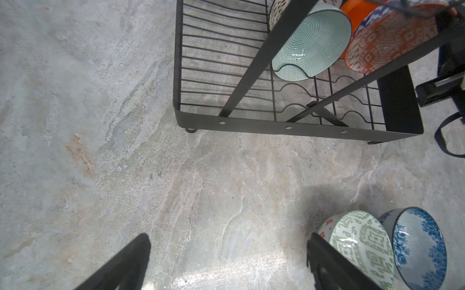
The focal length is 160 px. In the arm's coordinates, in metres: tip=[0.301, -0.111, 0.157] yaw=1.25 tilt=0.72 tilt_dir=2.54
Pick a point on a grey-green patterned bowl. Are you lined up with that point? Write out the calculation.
Grey-green patterned bowl: pixel (315, 45)
Spot straight below the gripper: (202, 210)
Offset right in the picture ~ 0.173 m
Offset up in the picture ~ 0.242 m
Picture right, in the arm's axes = (cos(yaw), sin(yaw)) = (cos(1.25), sin(1.25)) = (0.315, 0.949)
Picture up, in the arm's axes = (-sin(yaw), cos(yaw)) = (-0.949, 0.315)
Move = offset right * picture right + offset up * picture up = 0.173 * (0.315, 0.949) + 0.242 * (-0.949, 0.315) = (-0.175, 0.240) m
Goal = tip + move = (0.301, -0.111) + (-0.175, 0.240) = (0.126, 0.129) m
Length of the move = sqrt((-0.175)**2 + 0.240**2) = 0.297 m
Lined up (within 0.02 m)? 0.297 >= 0.02, so no
